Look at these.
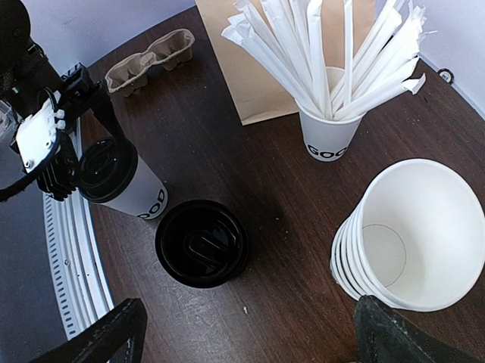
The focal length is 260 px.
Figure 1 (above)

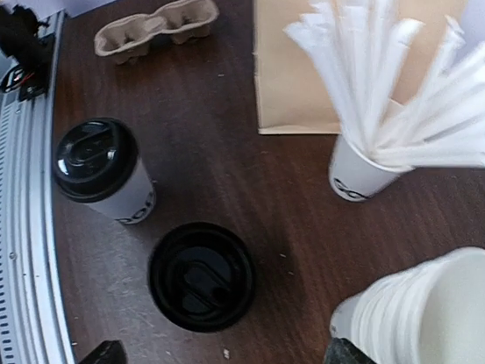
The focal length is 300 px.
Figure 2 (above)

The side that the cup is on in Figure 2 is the right.
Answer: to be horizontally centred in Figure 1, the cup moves right.
